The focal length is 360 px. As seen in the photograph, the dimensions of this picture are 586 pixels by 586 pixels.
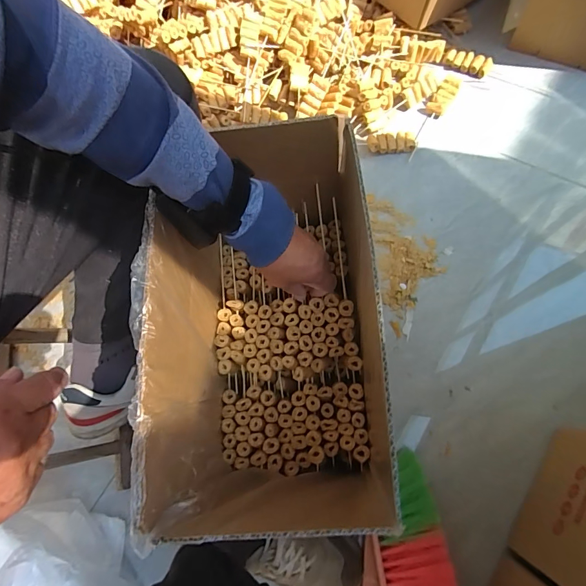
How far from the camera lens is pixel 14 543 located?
18.71 inches

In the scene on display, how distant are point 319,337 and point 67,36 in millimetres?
373

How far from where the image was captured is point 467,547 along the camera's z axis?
507mm

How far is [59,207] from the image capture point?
1.164 ft

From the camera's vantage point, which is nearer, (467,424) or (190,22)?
(467,424)

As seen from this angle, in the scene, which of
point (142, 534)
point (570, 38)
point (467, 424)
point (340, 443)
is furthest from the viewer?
point (570, 38)

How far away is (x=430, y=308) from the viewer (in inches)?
24.62

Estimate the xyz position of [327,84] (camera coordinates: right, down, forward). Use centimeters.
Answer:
(7.1, -42.6, 74.0)

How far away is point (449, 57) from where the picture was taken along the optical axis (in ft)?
2.537

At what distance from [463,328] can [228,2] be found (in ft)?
2.585

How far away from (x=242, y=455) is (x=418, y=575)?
0.928ft

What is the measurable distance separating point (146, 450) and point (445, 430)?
457 millimetres

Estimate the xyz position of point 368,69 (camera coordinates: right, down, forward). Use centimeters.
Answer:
(15.5, -45.7, 74.1)

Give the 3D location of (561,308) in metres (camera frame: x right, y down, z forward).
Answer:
(0.445, 0.025, 0.600)

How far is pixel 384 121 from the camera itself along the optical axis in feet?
2.448

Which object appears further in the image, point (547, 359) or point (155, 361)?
point (547, 359)

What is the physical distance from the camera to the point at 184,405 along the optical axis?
0.360m

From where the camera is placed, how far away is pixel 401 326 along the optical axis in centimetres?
62.4

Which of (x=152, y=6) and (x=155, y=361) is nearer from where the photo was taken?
(x=155, y=361)

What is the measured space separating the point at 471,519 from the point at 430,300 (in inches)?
13.05

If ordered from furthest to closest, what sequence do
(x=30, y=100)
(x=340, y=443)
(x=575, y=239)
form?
1. (x=575, y=239)
2. (x=340, y=443)
3. (x=30, y=100)

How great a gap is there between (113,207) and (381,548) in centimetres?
55.1

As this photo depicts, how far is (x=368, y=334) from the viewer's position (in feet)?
1.493
